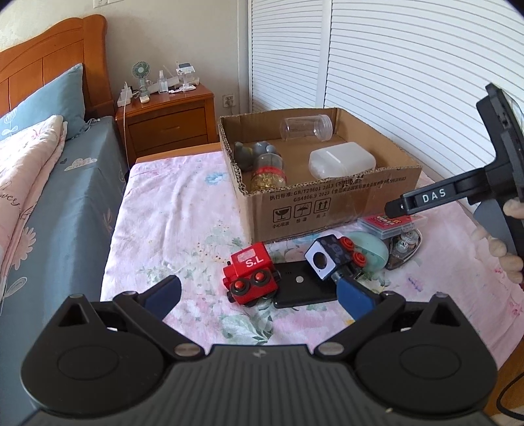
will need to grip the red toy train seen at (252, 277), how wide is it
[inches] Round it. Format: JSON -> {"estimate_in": 2}
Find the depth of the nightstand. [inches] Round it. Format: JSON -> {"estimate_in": 41}
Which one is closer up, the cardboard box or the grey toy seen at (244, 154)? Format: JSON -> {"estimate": "cardboard box"}
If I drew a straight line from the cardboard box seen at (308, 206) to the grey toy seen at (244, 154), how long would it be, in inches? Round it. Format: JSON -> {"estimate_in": 5}
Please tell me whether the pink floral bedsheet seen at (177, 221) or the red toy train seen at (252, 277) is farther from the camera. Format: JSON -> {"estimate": "pink floral bedsheet"}
